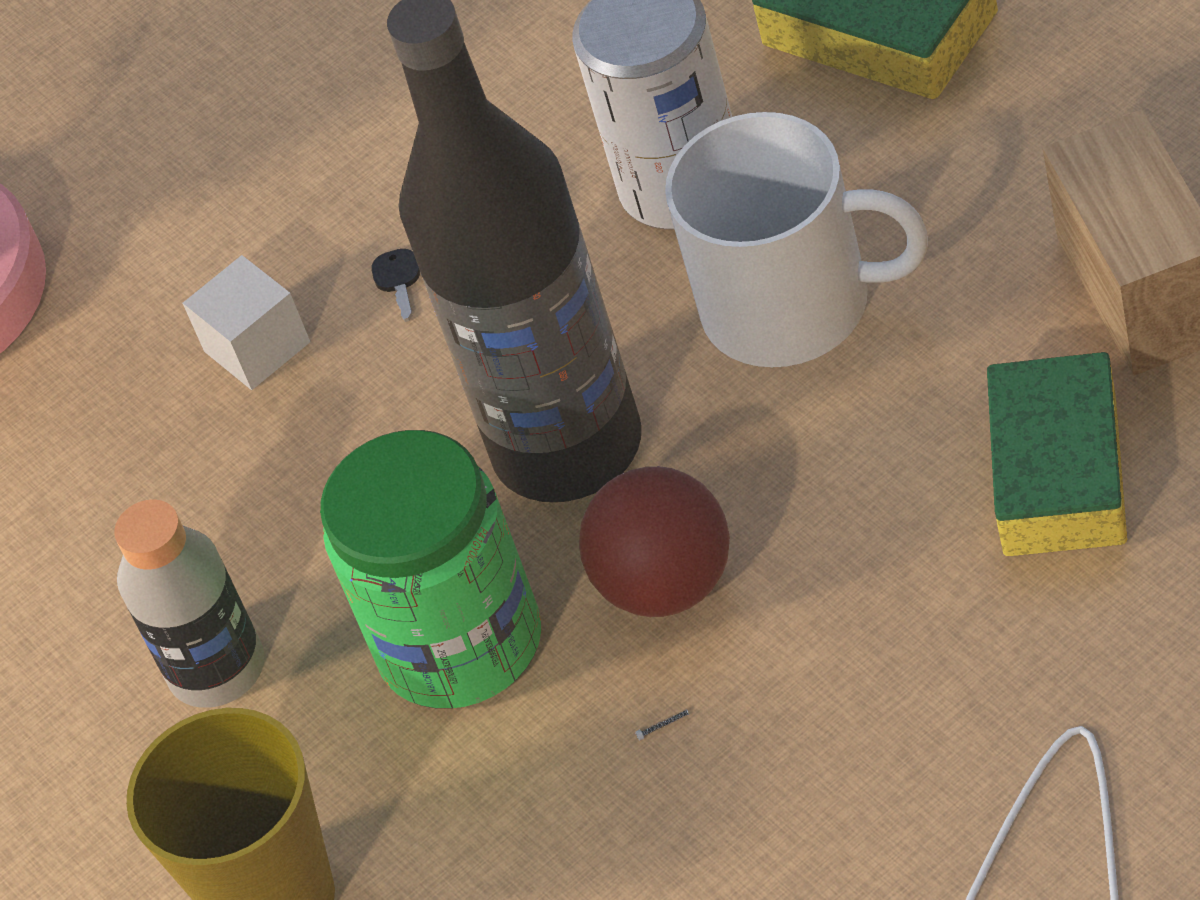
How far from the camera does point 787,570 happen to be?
71.52 inches

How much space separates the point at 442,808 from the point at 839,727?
185mm

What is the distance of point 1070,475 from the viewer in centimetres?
177.4

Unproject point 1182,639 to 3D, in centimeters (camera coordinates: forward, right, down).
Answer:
(175.0, 26.3, 8.6)

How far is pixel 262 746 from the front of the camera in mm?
1720

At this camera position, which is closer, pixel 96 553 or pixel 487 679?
pixel 487 679

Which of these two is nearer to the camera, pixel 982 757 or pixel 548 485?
pixel 982 757

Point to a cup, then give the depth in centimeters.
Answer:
(229, 807), 175.1 centimeters

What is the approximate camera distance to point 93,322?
1.999 meters

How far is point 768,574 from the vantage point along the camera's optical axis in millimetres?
1817

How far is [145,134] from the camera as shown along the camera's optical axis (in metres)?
2.074

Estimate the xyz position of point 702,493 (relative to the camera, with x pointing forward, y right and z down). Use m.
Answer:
(1.783, 0.047, 0.020)

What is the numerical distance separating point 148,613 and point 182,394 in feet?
0.683

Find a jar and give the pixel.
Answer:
(430, 569)

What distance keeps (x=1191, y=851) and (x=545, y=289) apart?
38.1 cm

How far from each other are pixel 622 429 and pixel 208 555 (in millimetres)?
212

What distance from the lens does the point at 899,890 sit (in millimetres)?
1701

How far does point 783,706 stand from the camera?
1771mm

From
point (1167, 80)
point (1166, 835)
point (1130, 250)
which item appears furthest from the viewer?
point (1167, 80)
